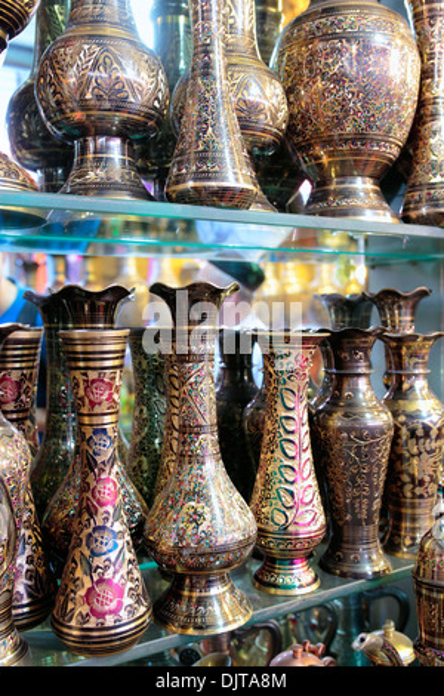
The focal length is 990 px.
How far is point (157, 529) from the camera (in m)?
0.841
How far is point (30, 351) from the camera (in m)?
0.845
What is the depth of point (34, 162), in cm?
95.4
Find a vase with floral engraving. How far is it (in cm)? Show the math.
Location: (199, 482)
Opposite edges: (193, 283), (204, 633)
Span in the image = sqrt((204 - 193)^2 + (633 - 283)^2) = 350 px
Real span ≈ 30.0 cm
Distance from the camera = focal length * real span / span in the image = 990 * 30.0 / 350 = 84.9 cm
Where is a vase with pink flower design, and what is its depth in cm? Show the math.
Location: (99, 513)
Opposite edges: (96, 332), (102, 655)
Span in the image = sqrt((102 - 96)^2 + (655 - 332)^2) = 323 px
Real span ≈ 26.0 cm
Distance from the camera = focal length * real span / span in the image = 990 * 26.0 / 323 = 79.7 cm
